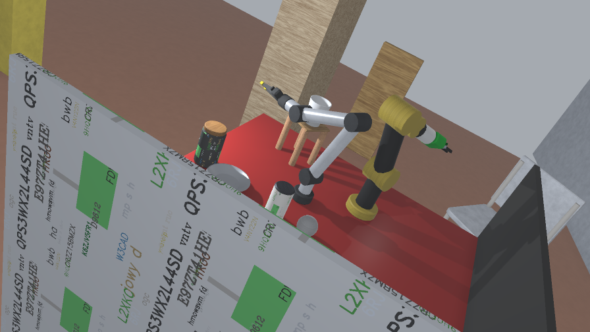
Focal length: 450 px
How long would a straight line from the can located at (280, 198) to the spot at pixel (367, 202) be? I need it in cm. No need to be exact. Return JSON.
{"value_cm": 37}

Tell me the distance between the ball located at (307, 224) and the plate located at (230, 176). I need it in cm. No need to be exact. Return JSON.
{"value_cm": 33}

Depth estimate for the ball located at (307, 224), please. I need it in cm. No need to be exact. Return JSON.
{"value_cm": 137}

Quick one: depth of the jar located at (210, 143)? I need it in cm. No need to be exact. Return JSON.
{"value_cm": 146}

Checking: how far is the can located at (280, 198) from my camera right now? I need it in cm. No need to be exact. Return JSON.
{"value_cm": 136}

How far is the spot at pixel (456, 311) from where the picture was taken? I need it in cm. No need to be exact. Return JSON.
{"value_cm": 138}

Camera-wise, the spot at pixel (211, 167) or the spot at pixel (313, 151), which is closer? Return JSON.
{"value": "spot at pixel (211, 167)"}

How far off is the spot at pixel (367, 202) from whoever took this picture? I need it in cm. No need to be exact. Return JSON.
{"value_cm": 158}

